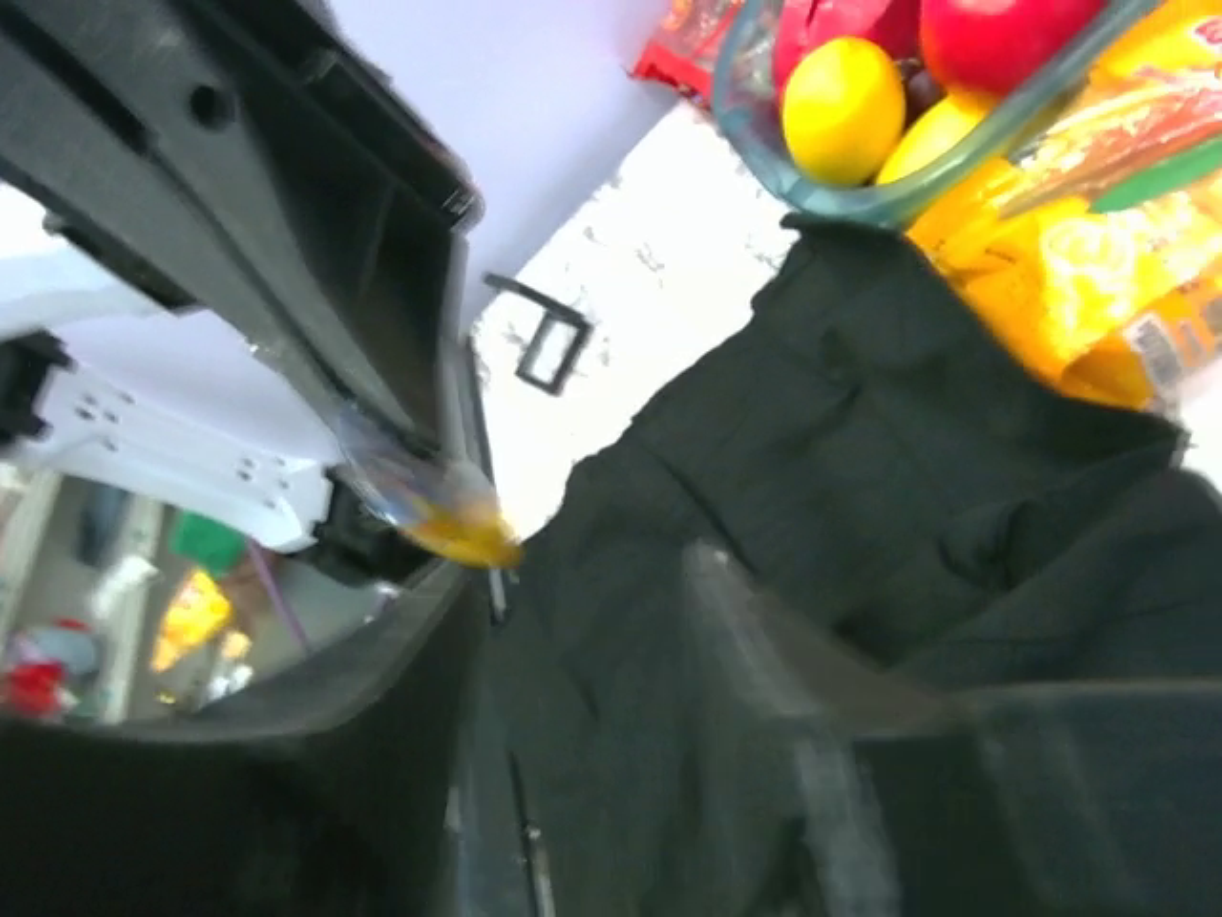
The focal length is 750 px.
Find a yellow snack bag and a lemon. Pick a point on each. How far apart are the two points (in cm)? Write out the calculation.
Yellow snack bag: at (1079, 239), depth ≈ 30.3 cm
Lemon: at (842, 104), depth ≈ 39.4 cm
Gap in the image plane ≈ 12.1 cm
Depth gap = 39.4 − 30.3 = 9.1 cm
Total distance = √(gap in the image plane² + depth gap²) = √(12.1² + 9.1²) = 15.1 cm
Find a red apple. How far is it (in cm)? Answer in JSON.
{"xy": [982, 46], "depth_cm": 33.6}
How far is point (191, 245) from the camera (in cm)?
14.9
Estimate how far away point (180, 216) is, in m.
0.148
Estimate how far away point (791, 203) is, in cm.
41.6
